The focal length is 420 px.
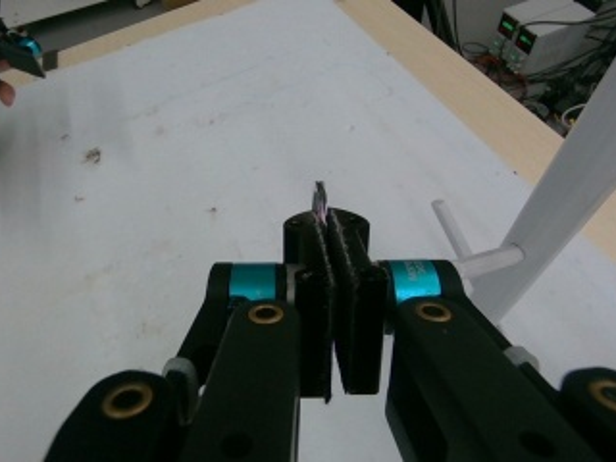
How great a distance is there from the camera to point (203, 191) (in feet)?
1.253

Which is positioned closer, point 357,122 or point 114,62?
point 357,122

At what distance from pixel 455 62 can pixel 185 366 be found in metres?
0.510

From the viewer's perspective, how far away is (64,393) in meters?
0.287

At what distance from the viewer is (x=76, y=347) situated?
12.04 inches

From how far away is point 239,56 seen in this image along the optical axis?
491 mm

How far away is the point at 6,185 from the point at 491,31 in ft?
5.738

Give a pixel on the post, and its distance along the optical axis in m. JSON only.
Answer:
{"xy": [603, 145], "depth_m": 0.124}

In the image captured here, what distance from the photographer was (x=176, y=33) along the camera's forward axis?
0.530 meters

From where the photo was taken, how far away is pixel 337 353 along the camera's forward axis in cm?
9.2

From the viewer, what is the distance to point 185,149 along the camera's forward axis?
0.414 meters

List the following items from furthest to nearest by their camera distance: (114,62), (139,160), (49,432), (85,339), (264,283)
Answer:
1. (114,62)
2. (139,160)
3. (85,339)
4. (49,432)
5. (264,283)

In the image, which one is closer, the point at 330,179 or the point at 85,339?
the point at 85,339

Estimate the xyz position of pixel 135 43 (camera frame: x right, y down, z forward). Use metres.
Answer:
(-0.226, -0.247, 0.532)

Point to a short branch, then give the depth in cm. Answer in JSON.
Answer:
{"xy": [487, 260], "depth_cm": 15.6}

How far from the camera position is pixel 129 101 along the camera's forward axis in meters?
0.461

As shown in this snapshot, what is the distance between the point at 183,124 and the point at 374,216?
22.6cm

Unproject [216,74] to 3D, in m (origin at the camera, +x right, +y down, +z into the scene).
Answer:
(-0.106, -0.181, 0.476)

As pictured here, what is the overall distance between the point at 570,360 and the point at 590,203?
18.5cm
